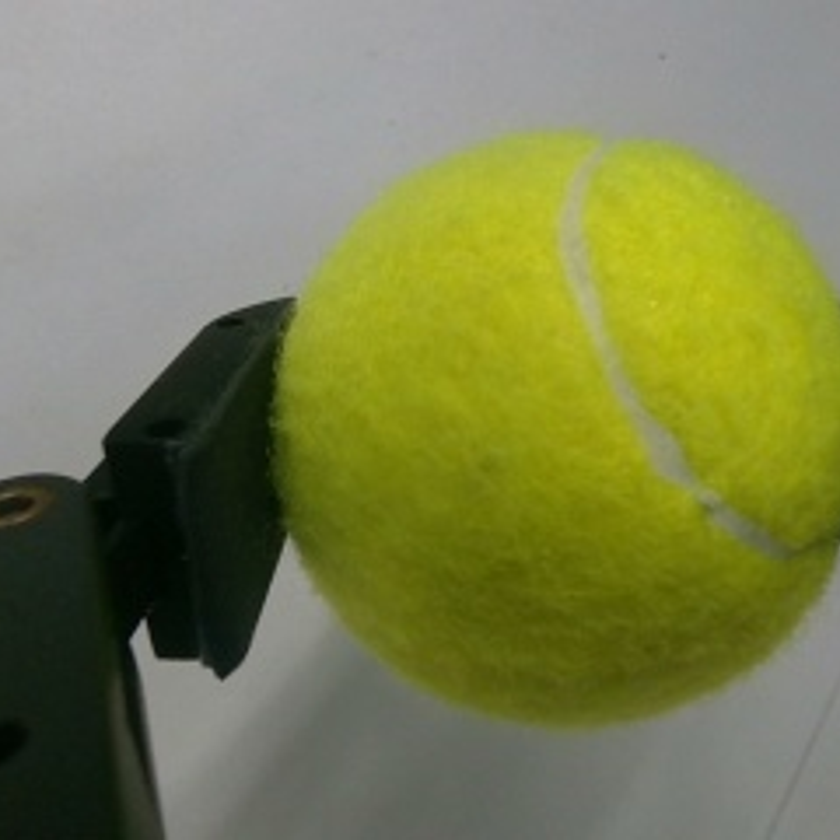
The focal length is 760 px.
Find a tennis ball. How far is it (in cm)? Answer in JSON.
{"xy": [568, 411], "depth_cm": 5.4}
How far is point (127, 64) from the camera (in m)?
0.213
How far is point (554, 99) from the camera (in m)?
0.251
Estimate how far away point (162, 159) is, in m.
0.201
